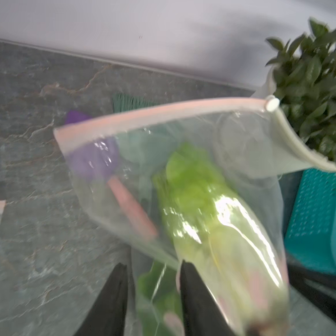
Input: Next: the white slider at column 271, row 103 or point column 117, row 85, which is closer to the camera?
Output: the white slider at column 271, row 103
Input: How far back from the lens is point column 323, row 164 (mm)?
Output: about 268mm
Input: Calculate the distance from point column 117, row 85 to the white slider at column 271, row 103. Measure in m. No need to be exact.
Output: about 0.24m
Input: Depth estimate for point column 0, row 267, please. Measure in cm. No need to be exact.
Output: about 21cm
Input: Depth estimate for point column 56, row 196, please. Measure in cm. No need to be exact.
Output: about 26cm
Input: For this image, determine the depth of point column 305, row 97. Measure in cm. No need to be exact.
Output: about 25cm
